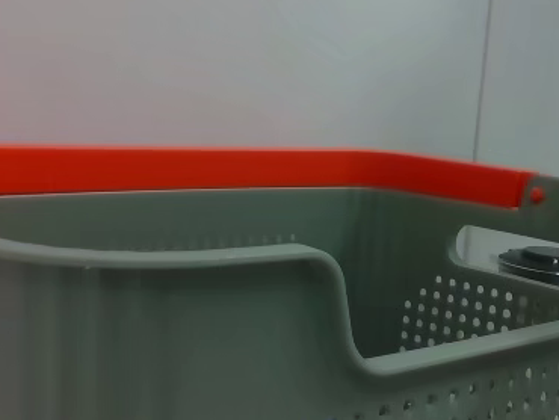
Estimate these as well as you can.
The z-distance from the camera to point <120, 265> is 21.4 centimeters.
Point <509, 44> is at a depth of 74.7 centimeters.
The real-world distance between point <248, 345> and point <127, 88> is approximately 30.7 centimeters.
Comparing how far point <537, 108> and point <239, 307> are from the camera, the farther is point <537, 108>.
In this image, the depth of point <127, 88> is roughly 51.8 centimeters.
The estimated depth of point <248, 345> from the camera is 23.9 centimeters.
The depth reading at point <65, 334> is 22.2 centimeters.
